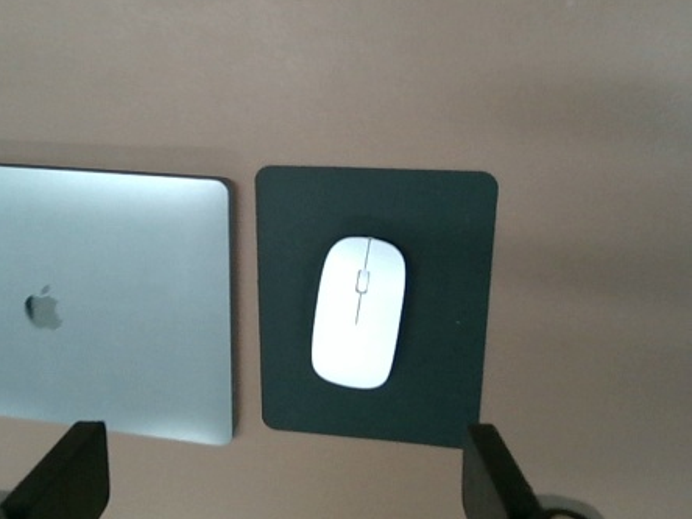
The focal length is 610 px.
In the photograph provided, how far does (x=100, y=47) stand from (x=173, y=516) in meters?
0.380

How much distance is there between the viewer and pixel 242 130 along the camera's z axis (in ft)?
1.329

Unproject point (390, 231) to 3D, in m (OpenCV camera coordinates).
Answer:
(0.030, -0.020, 0.415)

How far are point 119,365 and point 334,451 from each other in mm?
179

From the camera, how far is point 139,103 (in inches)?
16.05

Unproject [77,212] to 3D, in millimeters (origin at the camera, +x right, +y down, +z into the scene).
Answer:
(-196, -34, 431)

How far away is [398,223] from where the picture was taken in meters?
0.413

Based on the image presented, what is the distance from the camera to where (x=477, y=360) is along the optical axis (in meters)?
0.438

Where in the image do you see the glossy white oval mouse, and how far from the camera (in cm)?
(359, 310), 41.9 cm

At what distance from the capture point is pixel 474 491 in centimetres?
14.3

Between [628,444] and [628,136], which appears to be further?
[628,444]

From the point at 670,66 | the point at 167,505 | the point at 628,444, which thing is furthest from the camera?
the point at 167,505

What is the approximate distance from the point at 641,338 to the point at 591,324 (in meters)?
0.034

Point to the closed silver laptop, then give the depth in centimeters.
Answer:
(45, 298), 45.6 centimeters

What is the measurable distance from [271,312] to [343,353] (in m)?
0.061

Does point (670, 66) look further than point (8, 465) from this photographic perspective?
No

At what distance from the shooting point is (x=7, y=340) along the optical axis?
47.4 cm

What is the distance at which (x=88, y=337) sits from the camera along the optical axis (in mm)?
462

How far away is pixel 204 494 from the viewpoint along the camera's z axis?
503 millimetres
